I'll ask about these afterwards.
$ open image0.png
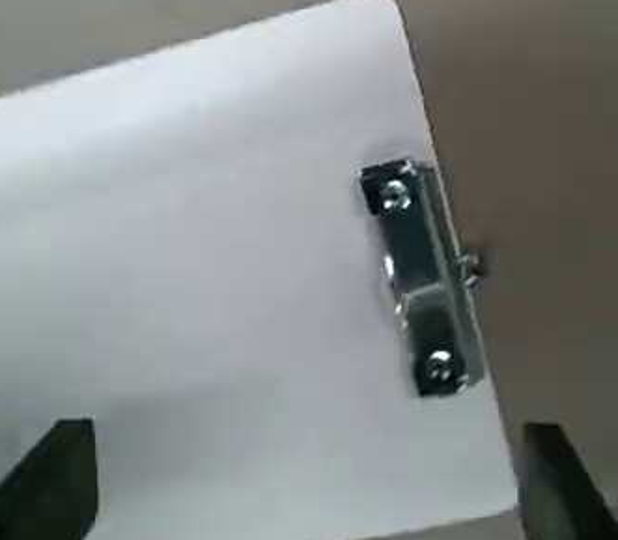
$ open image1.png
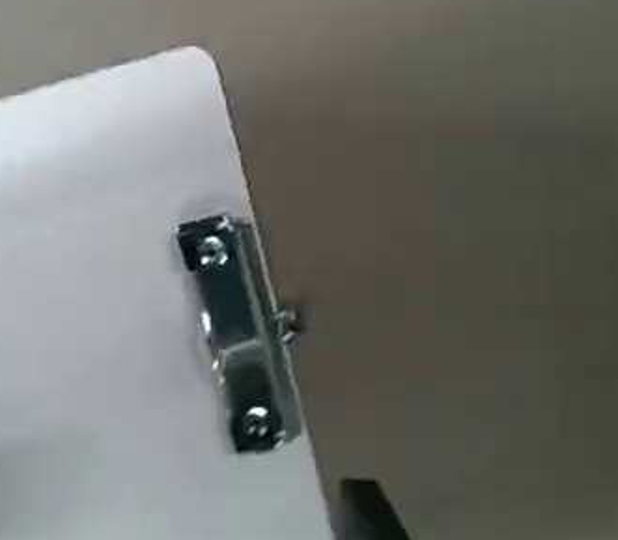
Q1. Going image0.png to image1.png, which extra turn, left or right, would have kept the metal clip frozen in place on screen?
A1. left

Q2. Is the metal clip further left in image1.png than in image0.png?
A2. yes

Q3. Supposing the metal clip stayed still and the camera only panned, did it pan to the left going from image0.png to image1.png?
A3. no

